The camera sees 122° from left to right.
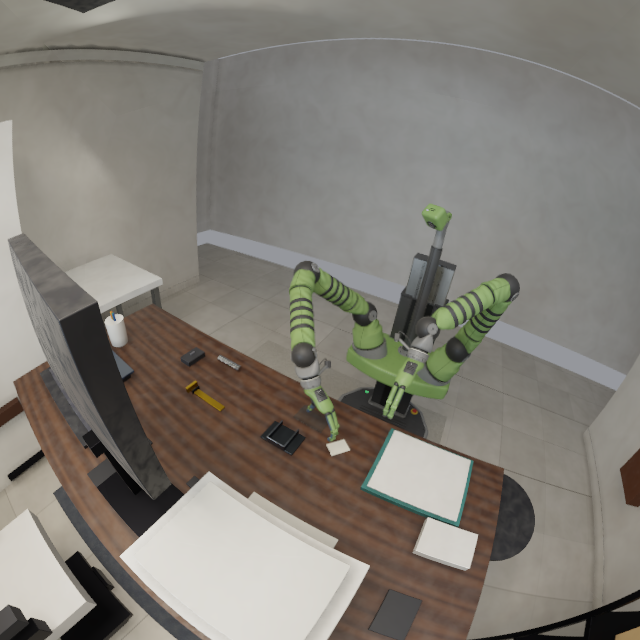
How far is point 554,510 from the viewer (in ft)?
4.439

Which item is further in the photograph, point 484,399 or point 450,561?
point 484,399

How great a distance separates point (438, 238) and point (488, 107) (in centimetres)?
306.7

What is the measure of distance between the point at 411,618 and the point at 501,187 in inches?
157.38

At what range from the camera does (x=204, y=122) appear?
4.386 meters

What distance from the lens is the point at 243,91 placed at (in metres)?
3.994

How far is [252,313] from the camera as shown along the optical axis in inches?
123.26

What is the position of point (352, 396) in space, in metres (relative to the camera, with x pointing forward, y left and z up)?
(1.909, -0.211, -0.497)

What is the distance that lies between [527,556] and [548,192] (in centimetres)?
369.4

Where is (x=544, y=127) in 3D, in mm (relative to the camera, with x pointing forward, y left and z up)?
(2353, -2669, 2289)

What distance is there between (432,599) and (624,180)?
4451 millimetres

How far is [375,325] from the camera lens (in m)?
1.388

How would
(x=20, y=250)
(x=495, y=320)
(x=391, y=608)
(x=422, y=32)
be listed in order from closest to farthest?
(x=20, y=250) < (x=391, y=608) < (x=495, y=320) < (x=422, y=32)

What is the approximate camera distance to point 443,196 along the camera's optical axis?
341.5 centimetres

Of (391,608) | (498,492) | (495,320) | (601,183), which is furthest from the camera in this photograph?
(601,183)

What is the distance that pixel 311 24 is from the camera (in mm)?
1420

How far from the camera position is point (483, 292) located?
86.1 centimetres

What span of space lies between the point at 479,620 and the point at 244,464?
1.523 m

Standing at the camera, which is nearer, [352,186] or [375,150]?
[375,150]

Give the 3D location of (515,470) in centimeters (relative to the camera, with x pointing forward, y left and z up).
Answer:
(168.9, -143.0, -110.1)

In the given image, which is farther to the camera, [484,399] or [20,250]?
[484,399]

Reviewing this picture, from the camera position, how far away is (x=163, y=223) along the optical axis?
283.3 cm

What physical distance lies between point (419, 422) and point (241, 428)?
1.217 meters
